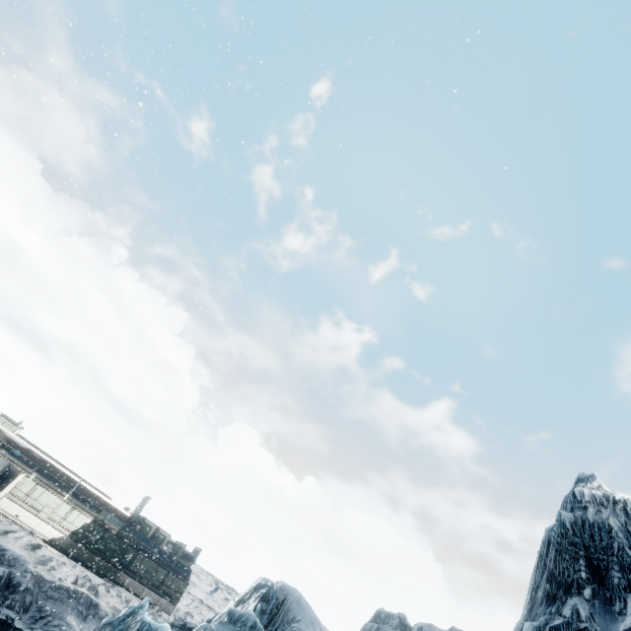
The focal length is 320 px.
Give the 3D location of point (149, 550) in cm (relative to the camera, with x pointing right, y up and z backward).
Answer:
(-1571, -2224, -2984)

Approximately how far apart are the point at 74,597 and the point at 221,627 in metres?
16.5

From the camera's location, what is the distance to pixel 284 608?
290 inches

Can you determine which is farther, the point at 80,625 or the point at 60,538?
the point at 60,538

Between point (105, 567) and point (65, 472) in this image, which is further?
point (65, 472)

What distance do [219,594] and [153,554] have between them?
27357 mm

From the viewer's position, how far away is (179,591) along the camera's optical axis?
99.3 feet

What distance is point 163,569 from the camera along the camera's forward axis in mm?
30188

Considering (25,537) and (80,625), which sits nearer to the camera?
(80,625)

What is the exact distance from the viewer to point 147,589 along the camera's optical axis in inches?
1142

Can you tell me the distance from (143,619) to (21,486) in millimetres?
28316

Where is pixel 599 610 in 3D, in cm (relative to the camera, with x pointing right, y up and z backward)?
(1254, -1302, -1391)

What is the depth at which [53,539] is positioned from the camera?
2681cm

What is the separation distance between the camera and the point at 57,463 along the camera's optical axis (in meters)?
31.7

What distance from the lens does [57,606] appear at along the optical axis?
15062 mm

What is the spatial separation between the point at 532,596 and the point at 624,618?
16.2 feet

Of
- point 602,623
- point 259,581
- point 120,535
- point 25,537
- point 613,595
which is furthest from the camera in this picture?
point 120,535

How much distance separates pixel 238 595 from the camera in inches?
335

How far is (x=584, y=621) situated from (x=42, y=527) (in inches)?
1472

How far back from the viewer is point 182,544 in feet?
107

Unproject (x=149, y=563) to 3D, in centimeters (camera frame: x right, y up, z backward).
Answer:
(-1567, -2339, -2977)

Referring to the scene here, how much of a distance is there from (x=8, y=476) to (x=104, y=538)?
31.8 ft

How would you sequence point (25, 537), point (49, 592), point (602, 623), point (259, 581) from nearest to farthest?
1. point (259, 581)
2. point (602, 623)
3. point (49, 592)
4. point (25, 537)
